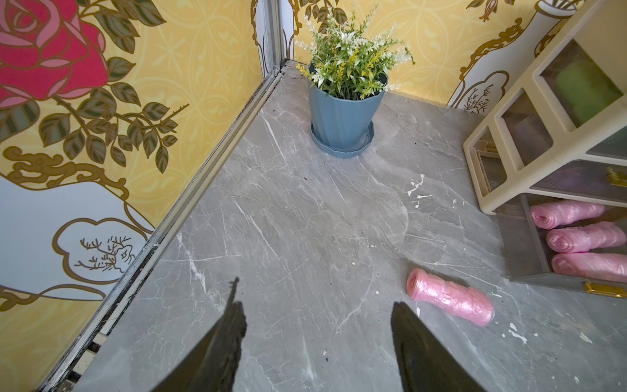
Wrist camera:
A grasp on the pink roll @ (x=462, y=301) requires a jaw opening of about 3.7 cm.
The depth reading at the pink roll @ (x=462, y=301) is 28.9 cm.
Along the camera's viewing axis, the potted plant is 30.5 cm out.
